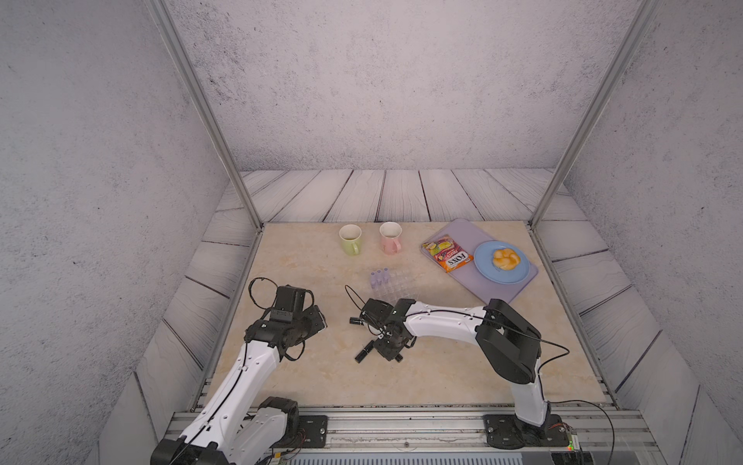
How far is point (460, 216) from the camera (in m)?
1.257
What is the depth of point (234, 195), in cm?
111.5
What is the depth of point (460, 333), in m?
0.539
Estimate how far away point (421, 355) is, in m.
0.880
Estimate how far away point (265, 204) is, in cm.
120.1
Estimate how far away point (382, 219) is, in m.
1.268
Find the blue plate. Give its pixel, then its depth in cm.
(483, 259), 108.8 cm
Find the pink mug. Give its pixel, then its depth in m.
(390, 232), 1.080 m
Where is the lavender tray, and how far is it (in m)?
(470, 236), 1.187 m
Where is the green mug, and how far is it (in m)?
(350, 234), 1.083 m
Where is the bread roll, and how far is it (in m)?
(506, 259), 1.065 m
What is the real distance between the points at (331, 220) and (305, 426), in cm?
77.1
